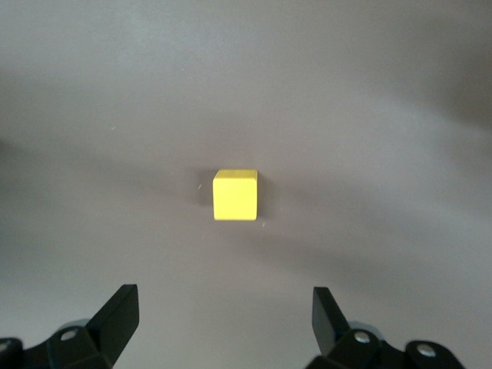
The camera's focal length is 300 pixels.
the block grasp width	4.9 centimeters
